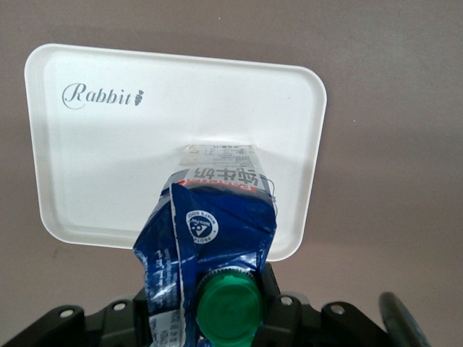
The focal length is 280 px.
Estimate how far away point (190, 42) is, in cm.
27.9
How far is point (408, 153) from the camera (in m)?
0.307
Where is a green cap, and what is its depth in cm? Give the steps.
Location: (228, 314)
Endpoints: (197, 308), (262, 308)
Apparent size = 262 − 197 = 65 px
Actual size ≈ 2.7 cm
Depth = focal length × actual size ÷ apparent size = 280 × 2.7 ÷ 65 = 11.6 cm
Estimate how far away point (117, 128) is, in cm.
30.1
